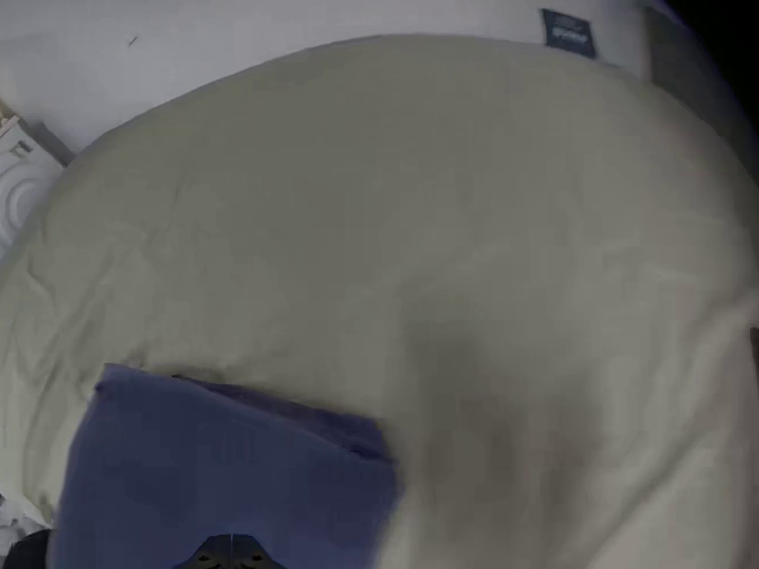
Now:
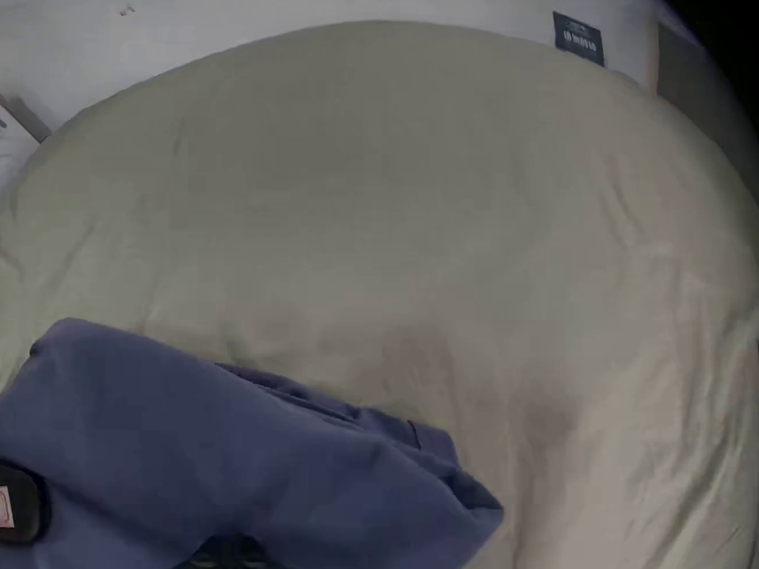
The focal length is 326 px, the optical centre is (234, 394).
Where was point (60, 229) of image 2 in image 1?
[85, 257]
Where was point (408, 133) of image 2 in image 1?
[369, 157]
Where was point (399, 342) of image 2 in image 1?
[333, 346]
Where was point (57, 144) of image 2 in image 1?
[79, 172]
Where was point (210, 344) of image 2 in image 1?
[197, 354]
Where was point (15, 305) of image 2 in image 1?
[50, 323]
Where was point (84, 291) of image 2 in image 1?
[107, 313]
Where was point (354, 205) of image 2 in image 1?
[311, 234]
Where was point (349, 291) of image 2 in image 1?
[299, 308]
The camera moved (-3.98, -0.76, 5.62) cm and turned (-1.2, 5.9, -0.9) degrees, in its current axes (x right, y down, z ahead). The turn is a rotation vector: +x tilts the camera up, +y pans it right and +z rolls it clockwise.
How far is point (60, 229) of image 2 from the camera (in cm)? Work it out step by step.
Match in image 1: (85, 257)
Lens distortion: too large to triangulate
Estimated depth ≈ 34.7 cm
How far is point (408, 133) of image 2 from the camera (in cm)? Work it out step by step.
Match in image 1: (369, 157)
Lens distortion: too large to triangulate
Estimated depth ≈ 18.9 cm
